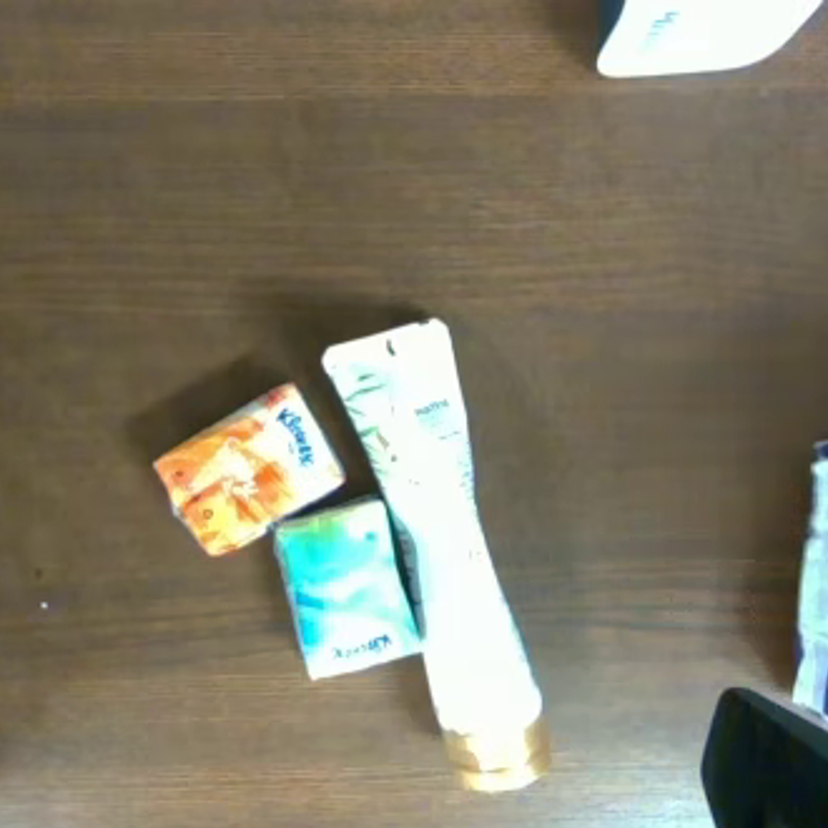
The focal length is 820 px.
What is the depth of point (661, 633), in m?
0.41
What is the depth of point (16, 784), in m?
0.40
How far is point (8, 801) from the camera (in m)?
0.40
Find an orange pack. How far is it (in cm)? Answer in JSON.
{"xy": [254, 465], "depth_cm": 37.3}
